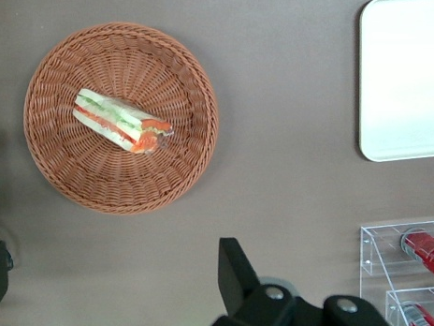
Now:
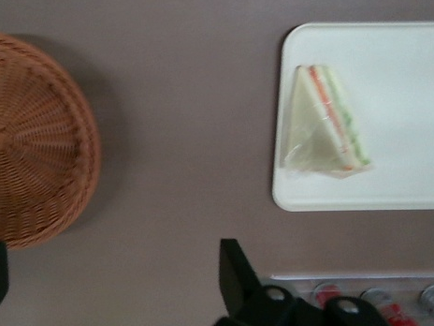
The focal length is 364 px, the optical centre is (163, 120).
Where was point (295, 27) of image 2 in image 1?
[369, 2]
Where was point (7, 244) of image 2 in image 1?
[139, 207]
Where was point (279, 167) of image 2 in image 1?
[363, 124]
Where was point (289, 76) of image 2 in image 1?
[366, 44]
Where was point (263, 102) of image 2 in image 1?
[345, 68]
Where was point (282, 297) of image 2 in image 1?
on the gripper
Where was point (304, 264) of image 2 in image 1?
[391, 212]
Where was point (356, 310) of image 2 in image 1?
on the gripper
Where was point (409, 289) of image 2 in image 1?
out of view
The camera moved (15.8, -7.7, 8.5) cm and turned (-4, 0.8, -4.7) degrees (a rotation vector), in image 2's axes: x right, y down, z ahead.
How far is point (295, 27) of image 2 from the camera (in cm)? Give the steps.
Match in image 1: (369, 2)
Lens distortion: small
Corrected for the turn = (369, 2) rotated by (4, -0.8, 4.7) degrees = (377, -8)
Disparity in x = 377 − 295 = 82 px
Pixels from centre = 377 − 163 = 214 px
Depth = (focal length × move right − pixels from centre × move ahead) ÷ disparity = (364 × 15.8 − 214 × 8.5) ÷ 82 = (5751.2 − 1819) ÷ 82 = 3932.2 ÷ 82 = 48.0 cm
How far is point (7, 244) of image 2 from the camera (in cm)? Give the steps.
Match in image 1: (139, 207)
Lens distortion: small
Corrected for the turn = (139, 207) rotated by (4, -0.8, 4.7) degrees = (128, 178)
Disparity in x = 128 − 7 = 121 px
Pixels from centre = 128 − 163 = -35 px
Depth = (focal length × move right − pixels from centre × move ahead) ÷ disparity = (364 × 15.8 − (-35) × 8.5) ÷ 121 = (5751.2 − (-297.5)) ÷ 121 = 6048.7 ÷ 121 = 50.0 cm
